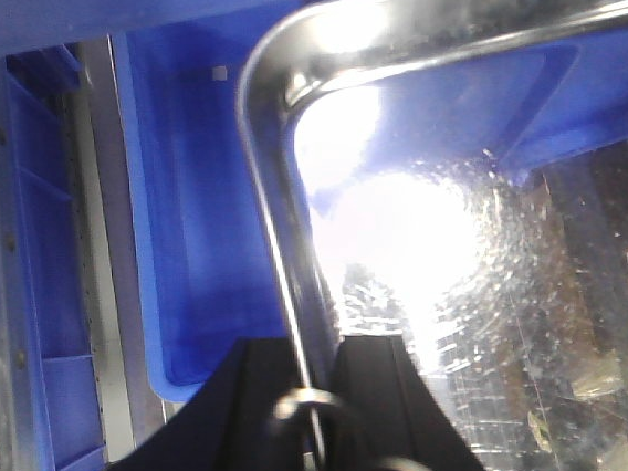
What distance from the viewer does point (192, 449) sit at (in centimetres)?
8.0

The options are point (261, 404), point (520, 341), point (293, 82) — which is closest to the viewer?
point (261, 404)

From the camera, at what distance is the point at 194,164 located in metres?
0.721

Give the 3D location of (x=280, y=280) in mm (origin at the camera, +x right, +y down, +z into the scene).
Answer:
(-7, 10, 121)

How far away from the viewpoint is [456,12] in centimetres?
12.9

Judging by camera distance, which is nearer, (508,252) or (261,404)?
(261,404)

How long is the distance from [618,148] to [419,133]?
0.095 m

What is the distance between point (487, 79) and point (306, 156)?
0.054 m

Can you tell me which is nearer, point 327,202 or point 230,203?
point 327,202

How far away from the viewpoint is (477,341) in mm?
179

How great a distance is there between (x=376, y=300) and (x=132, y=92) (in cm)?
39.9

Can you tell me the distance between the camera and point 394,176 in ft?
0.610

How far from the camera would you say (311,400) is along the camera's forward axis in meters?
0.101

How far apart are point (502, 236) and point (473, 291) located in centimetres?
2.3

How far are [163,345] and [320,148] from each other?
1.001 feet

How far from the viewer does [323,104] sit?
13.9cm

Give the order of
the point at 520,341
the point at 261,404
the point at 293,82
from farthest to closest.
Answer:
the point at 520,341, the point at 293,82, the point at 261,404

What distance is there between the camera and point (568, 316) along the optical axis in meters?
0.192

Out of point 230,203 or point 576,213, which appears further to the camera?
point 230,203

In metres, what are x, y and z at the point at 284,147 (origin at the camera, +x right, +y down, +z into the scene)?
(-0.007, -0.022, 0.138)

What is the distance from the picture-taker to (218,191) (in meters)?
0.709

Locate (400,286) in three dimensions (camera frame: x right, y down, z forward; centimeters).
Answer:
(2.8, 1.7, 17.9)
